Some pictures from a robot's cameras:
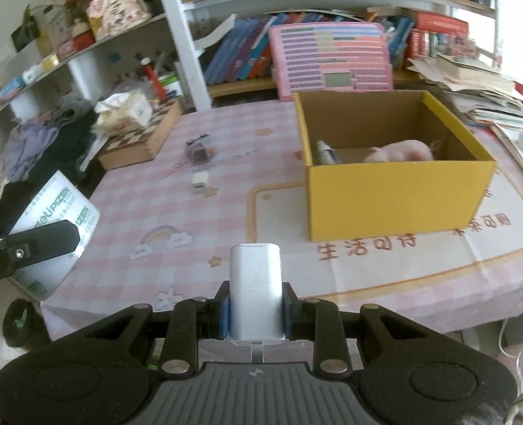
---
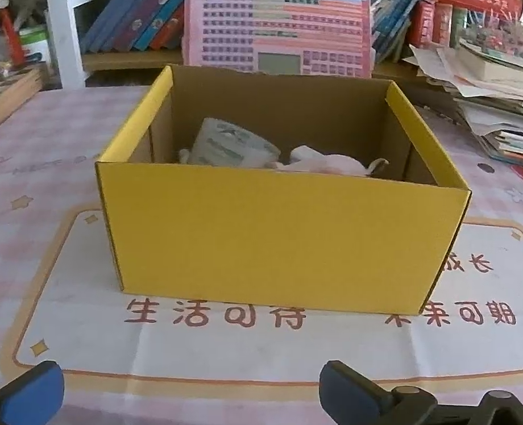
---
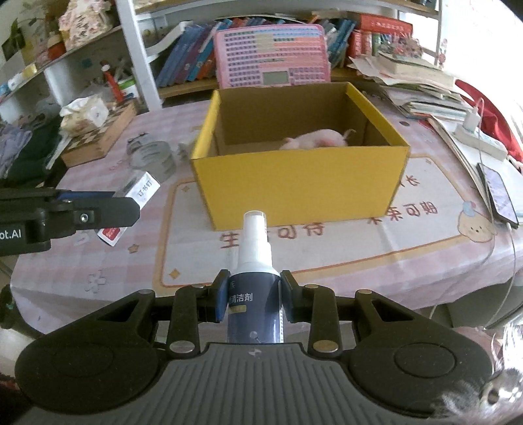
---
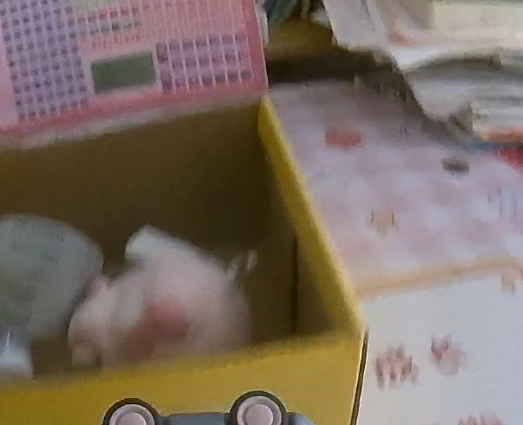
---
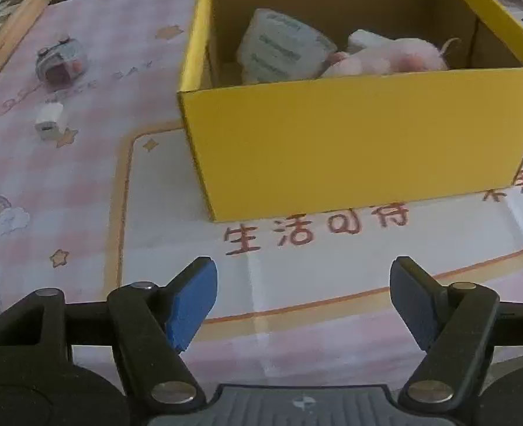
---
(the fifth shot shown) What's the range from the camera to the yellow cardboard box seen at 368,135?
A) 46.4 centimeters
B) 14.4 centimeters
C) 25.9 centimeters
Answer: C
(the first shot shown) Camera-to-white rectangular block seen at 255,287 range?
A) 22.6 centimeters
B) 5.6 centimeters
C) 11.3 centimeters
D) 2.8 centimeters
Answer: C
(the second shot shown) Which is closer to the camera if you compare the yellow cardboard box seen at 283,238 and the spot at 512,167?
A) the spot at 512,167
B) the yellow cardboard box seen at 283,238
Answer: B
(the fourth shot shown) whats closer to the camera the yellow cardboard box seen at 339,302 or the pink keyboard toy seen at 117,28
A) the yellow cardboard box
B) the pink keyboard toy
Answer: A
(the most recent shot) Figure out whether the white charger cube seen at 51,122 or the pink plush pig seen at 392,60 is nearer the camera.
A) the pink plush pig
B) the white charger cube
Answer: A
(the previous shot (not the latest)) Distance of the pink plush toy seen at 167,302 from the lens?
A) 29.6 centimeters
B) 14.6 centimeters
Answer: A
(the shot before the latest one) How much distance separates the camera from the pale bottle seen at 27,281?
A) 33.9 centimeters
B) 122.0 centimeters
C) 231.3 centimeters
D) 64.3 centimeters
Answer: A
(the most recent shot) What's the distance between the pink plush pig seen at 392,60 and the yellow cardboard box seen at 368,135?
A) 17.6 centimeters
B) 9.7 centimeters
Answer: B
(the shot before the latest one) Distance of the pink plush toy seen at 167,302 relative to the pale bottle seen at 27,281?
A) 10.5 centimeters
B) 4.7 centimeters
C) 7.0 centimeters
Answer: A
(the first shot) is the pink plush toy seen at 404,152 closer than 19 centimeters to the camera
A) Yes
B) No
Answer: B
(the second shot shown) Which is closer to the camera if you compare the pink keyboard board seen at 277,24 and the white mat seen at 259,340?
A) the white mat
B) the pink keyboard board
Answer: A
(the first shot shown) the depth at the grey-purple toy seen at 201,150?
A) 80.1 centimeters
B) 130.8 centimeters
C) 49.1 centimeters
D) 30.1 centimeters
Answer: C
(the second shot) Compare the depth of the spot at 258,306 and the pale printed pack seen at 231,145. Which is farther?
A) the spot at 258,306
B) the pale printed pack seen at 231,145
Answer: B
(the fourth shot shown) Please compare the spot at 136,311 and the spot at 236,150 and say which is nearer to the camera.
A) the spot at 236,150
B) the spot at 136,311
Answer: B
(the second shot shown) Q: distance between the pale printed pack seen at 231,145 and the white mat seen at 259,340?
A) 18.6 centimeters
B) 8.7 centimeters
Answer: A
